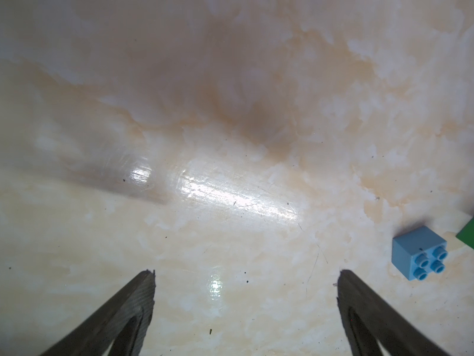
[request] Along the tool's pointing axis, how far past the tip is the light blue brick at 418,255 in cm? Tell me briefly.
[reply] 5.3 centimetres in the pointing direction.
[request] Estimate the left/right move needed to align the gripper with the light blue brick at 418,255. Give it in cm. Tell me briefly.
[reply] 14.3 centimetres right to line up with the light blue brick at 418,255.
